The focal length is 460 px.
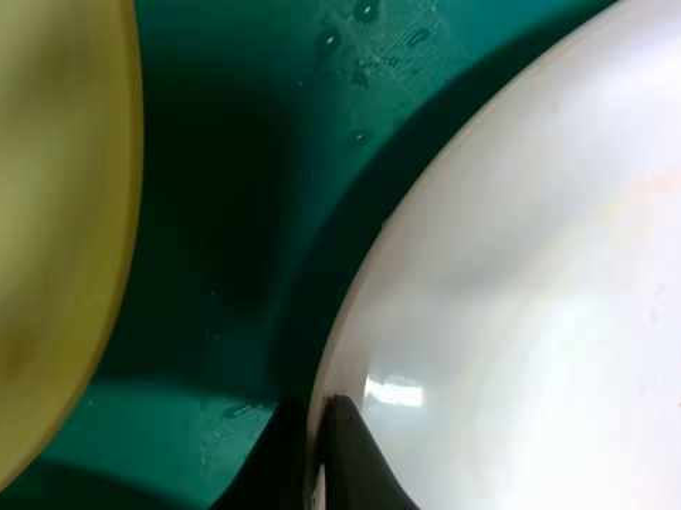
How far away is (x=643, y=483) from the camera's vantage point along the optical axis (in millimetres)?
123

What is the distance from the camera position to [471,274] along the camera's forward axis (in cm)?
9.3

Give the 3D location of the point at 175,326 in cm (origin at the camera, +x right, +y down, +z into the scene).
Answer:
(-3.3, 1.4, 9.1)

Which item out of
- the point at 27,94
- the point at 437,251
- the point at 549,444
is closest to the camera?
the point at 27,94

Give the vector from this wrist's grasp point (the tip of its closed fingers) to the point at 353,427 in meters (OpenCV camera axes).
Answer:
(0.008, -0.005, -0.017)

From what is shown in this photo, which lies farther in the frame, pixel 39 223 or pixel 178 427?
pixel 178 427

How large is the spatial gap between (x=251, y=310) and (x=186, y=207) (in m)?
0.02

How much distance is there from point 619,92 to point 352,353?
0.07 m

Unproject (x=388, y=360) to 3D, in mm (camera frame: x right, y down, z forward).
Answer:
(10, 22, 95)

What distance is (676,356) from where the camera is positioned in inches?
4.40

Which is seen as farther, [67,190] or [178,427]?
[178,427]

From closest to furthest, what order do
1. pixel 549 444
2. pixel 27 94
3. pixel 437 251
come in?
pixel 27 94 < pixel 437 251 < pixel 549 444

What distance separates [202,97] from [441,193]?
4.7cm

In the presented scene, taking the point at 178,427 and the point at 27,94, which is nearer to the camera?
the point at 27,94

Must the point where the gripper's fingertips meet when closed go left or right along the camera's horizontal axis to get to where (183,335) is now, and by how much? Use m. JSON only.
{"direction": "left", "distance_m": 0.026}

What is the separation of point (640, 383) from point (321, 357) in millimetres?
78

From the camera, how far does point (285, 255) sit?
9.0 cm

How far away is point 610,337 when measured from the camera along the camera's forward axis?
0.11 meters

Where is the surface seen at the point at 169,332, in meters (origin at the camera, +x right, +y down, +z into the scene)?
(-0.035, 0.016, 0.091)

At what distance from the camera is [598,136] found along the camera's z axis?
91 mm

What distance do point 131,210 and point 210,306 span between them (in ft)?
0.08

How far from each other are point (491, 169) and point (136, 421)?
90 mm

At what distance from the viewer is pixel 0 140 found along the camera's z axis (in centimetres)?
7.0

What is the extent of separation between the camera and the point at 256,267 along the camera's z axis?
0.09 metres

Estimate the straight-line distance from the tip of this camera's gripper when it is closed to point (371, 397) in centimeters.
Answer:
1.3

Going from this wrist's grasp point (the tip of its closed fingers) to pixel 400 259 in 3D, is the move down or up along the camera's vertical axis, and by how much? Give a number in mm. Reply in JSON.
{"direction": "up", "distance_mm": 33}

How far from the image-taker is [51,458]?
0.10 m
